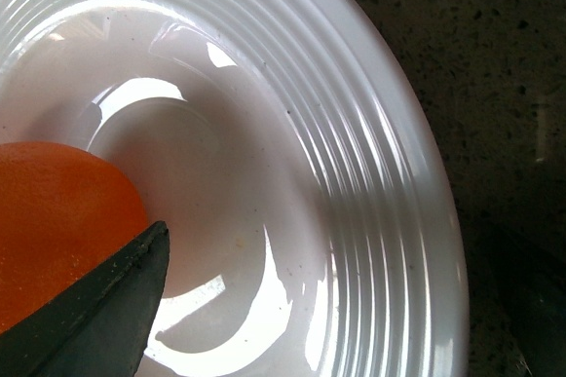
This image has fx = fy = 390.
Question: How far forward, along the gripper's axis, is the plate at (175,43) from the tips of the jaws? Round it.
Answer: Looks like 5 centimetres.

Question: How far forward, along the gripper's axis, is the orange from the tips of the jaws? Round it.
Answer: Looks like 1 centimetre.

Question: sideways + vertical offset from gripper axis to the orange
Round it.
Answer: 7 centimetres to the left and 0 centimetres up in the gripper's own frame.

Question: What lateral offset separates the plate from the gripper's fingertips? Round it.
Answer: Just about 5 centimetres to the left.

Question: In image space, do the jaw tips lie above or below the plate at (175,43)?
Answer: The jaw tips appear below the plate at (175,43) in the shot.

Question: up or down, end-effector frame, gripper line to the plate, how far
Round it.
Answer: Offset is 4 centimetres up.

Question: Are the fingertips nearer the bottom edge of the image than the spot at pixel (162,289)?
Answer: No.

